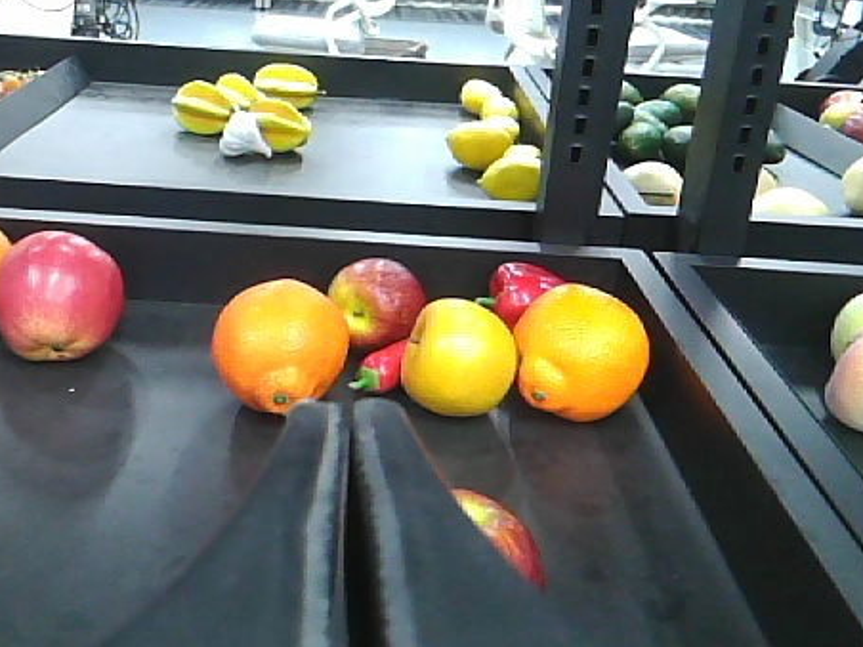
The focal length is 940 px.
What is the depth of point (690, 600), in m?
0.513
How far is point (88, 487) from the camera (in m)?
0.583
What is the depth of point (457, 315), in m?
0.662
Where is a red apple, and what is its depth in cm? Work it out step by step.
Position in the image: (58, 289)
Edges: (58, 231), (58, 359)
Apparent span = 359 − 231 = 128 px
Real span ≈ 9.5 cm
Distance from the camera = focal length × real span / apparent span = 940 × 9.5 / 128 = 69.8 cm
